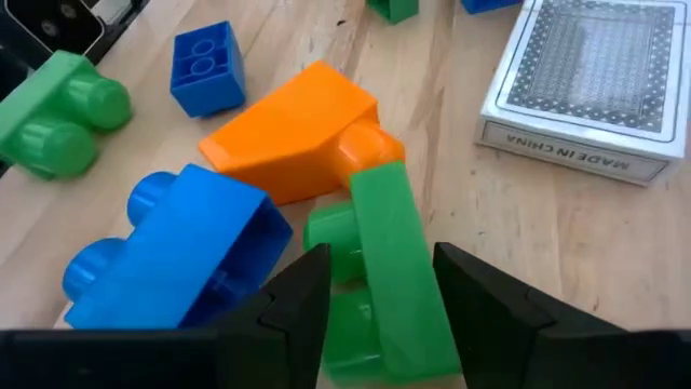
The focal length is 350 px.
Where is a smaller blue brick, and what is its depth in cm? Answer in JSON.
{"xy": [205, 66], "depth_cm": 17.1}
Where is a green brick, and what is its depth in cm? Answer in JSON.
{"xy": [384, 275], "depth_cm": 8.9}
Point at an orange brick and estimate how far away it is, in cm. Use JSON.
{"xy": [297, 129], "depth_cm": 12.7}
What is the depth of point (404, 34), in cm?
18.3
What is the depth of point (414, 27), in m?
0.18
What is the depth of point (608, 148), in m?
0.12
